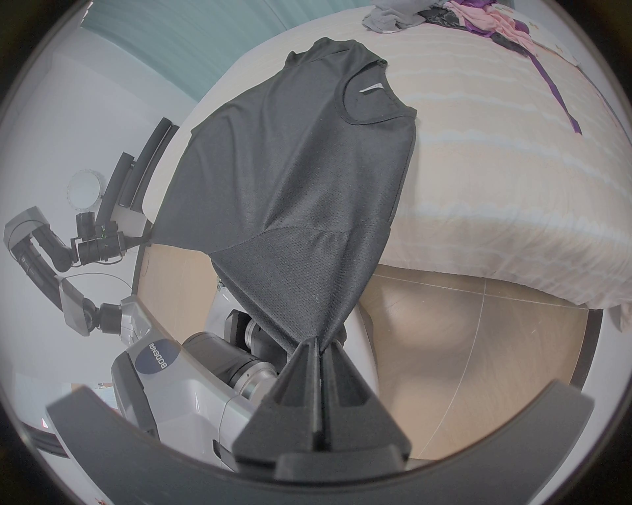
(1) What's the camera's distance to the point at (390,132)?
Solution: Around 0.148 m.
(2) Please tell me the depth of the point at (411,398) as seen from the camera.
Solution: Maybe 0.371 m.
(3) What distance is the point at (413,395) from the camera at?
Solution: Roughly 0.372 m.
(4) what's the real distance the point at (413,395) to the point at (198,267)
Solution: Just about 1.261 m.
